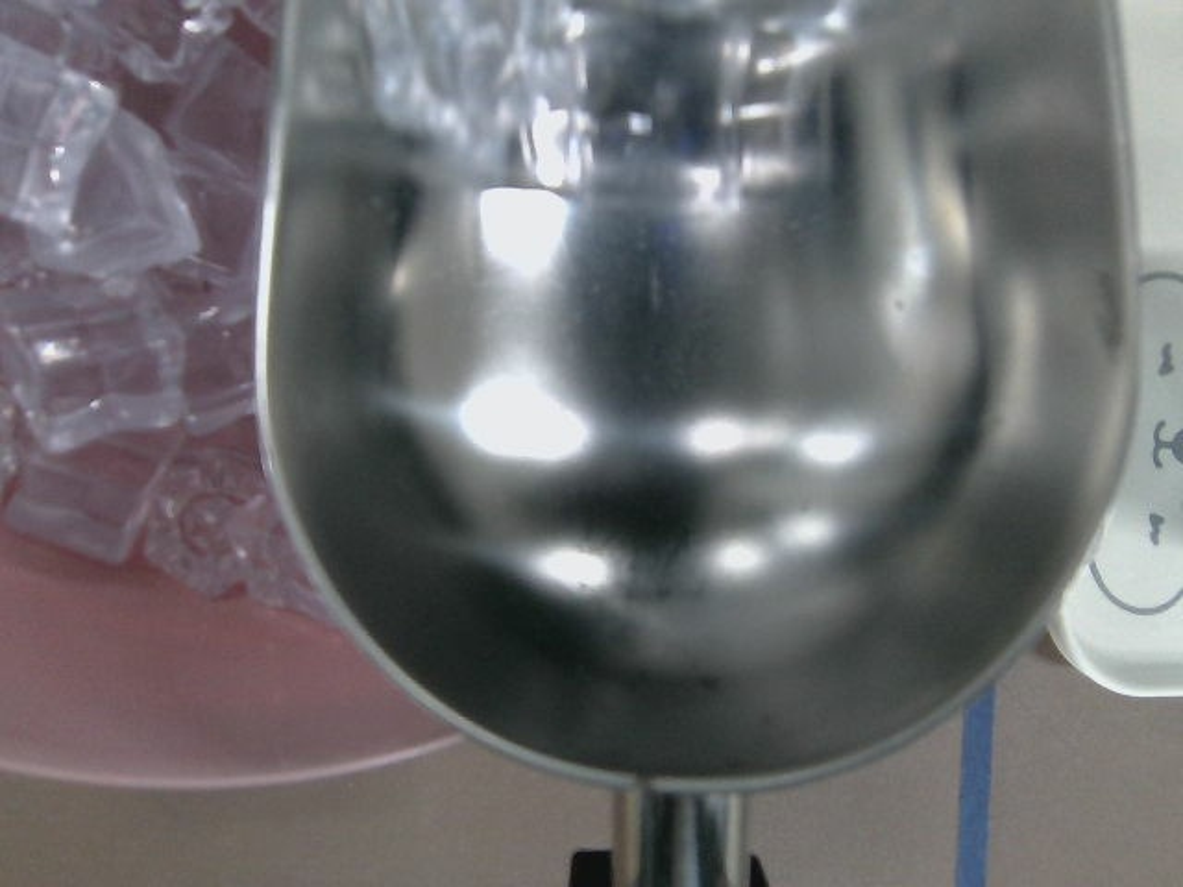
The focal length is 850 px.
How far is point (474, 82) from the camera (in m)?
0.119
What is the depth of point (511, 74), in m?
0.120
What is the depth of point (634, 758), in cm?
9.4
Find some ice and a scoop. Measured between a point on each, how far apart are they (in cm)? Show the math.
Ice: pixel (60, 333), depth ≈ 14.7 cm
Scoop: pixel (695, 388), depth ≈ 11.5 cm
Gap across the image ≈ 10.6 cm
Depth gap = 14.7 - 11.5 = 3.2 cm
Straight-line distance = √(gap across the image² + depth gap²) = √(10.6² + 3.2²) = 11.1 cm
